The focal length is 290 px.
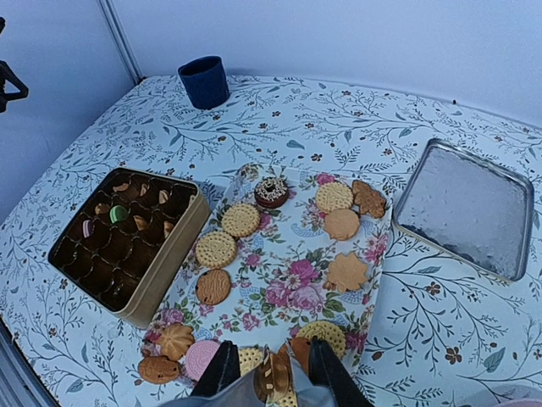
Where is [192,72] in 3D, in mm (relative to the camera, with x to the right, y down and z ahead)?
(-167, -271, 552)

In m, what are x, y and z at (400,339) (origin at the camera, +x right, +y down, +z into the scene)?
(0.125, 0.134, 0.239)

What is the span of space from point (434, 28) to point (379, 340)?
0.504 m

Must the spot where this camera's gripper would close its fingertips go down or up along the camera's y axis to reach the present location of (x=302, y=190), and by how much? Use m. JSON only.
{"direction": "up", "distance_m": 0.067}

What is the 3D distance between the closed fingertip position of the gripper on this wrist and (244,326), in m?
0.196

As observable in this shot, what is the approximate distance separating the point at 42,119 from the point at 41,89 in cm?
8.1

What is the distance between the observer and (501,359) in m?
0.196

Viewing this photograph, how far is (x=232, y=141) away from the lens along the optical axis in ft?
1.560

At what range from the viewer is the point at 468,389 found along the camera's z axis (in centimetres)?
18.9

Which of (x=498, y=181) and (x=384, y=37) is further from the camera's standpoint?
(x=384, y=37)

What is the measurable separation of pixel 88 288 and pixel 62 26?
704 millimetres

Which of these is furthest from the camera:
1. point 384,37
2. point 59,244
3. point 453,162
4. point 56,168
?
point 56,168

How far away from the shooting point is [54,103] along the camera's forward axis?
58.5 centimetres

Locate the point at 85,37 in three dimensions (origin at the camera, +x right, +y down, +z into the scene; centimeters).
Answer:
(-51.9, -45.7, 60.0)

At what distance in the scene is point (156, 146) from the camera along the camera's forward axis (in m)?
0.511

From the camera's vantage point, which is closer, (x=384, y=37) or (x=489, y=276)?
(x=489, y=276)

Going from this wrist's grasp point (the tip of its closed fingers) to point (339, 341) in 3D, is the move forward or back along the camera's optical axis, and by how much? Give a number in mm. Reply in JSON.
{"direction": "forward", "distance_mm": 149}

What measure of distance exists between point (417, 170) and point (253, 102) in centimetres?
33.7

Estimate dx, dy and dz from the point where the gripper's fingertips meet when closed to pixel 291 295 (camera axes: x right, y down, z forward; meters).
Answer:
(0.019, 0.044, 0.193)

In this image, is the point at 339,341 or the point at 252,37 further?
the point at 252,37

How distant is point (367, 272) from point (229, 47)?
58.1 centimetres

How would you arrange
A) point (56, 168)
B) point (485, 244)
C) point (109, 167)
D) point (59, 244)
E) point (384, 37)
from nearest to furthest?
1. point (485, 244)
2. point (59, 244)
3. point (384, 37)
4. point (109, 167)
5. point (56, 168)

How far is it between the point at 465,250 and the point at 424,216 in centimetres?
6.6

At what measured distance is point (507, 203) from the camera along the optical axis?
30.5 cm

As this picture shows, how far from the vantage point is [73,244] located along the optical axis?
32.9 cm

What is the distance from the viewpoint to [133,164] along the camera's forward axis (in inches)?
19.15

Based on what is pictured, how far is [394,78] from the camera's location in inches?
20.12
